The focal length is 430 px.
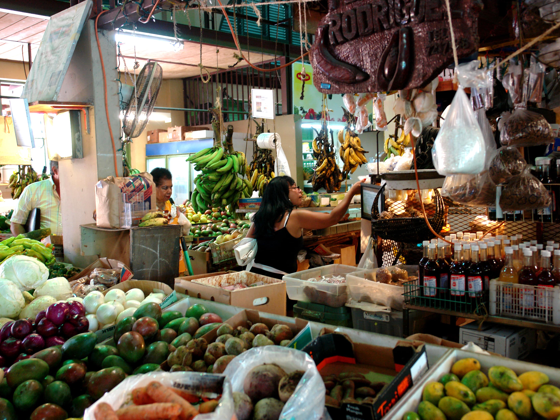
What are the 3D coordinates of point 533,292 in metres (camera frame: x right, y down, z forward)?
(1.27, 0.41, 2.15)

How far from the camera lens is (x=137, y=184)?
358cm

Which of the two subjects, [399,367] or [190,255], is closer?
[399,367]

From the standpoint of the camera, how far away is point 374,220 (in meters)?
3.01

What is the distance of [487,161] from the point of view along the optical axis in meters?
2.37

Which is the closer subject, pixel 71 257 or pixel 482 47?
pixel 482 47

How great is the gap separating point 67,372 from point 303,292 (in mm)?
1690

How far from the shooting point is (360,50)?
170 cm

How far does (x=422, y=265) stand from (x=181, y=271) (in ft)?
9.31

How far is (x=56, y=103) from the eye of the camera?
3465 millimetres

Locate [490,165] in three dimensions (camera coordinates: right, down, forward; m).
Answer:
(1.20, -0.25, 2.46)

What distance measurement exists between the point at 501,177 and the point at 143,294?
2.31 meters

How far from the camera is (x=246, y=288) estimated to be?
2576mm

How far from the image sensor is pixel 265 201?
3.87m

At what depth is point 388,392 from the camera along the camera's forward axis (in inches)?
48.8

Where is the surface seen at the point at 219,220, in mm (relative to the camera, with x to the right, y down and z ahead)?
(-869, 152, 6199)

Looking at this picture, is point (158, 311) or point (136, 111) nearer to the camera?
point (158, 311)

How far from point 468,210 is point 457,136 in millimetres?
2144

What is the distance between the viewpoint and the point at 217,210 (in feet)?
22.1

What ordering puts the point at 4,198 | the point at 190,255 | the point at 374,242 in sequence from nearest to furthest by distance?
the point at 374,242
the point at 190,255
the point at 4,198

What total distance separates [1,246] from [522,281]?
3863 millimetres

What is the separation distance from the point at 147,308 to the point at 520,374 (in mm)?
1635

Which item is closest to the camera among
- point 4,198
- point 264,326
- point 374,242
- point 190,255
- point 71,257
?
point 264,326
